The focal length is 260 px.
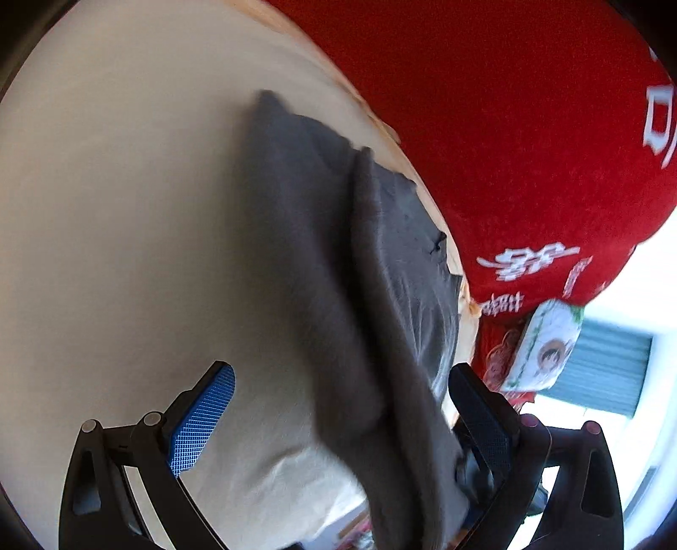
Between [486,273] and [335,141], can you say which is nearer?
[335,141]

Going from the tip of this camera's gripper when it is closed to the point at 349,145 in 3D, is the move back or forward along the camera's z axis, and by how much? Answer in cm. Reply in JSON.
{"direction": "forward", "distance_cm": 4.5}

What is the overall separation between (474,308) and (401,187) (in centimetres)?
57.6

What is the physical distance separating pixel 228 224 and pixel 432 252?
0.824 ft

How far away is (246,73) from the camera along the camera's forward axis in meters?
0.110

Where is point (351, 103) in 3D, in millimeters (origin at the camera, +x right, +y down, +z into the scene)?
(11, -160, 187)

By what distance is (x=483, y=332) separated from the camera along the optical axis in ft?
2.760

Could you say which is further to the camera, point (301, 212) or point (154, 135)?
point (301, 212)

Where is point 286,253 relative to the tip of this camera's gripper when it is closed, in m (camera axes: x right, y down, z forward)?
(-0.028, -0.052, 0.004)

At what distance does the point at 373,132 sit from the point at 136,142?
7.97 inches

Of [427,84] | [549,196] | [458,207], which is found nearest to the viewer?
[427,84]

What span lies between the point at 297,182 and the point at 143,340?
11.5cm

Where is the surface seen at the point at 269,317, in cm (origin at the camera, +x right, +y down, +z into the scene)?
(-3.9, 1.7, 14.0)

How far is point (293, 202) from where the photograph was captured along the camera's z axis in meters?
0.135

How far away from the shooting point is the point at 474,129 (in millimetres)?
172

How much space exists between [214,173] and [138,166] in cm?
3.9

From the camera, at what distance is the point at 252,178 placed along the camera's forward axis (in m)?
0.122

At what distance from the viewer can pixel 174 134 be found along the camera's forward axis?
88 mm

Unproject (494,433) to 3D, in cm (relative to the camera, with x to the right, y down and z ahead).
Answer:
(4.8, 4.5, 6.1)

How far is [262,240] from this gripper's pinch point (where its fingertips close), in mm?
71

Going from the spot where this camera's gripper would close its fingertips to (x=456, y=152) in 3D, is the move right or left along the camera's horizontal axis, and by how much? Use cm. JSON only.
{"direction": "right", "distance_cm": 11.4}

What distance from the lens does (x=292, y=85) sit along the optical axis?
0.138 meters

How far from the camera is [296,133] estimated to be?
13.6cm

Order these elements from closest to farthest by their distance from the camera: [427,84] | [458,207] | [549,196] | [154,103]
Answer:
[154,103] < [427,84] < [549,196] < [458,207]

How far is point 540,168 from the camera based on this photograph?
0.182m

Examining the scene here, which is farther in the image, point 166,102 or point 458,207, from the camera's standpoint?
point 458,207

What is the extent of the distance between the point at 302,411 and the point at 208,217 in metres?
0.133
